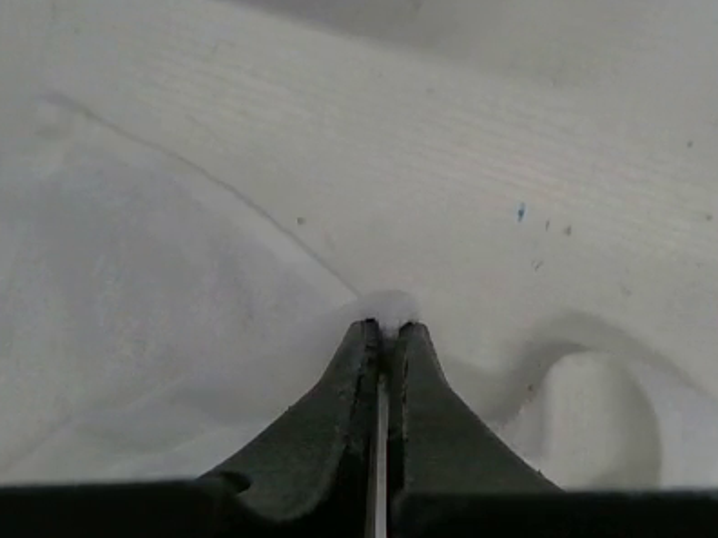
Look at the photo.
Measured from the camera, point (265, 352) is 25 centimeters away.
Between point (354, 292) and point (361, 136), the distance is 5 centimeters.
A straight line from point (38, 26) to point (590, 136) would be 19 centimeters long.
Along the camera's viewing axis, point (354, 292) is 25 centimeters out.
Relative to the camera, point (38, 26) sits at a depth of 24 centimeters.
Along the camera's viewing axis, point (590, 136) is 24 centimeters out.
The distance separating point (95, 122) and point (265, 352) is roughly 10 centimeters.
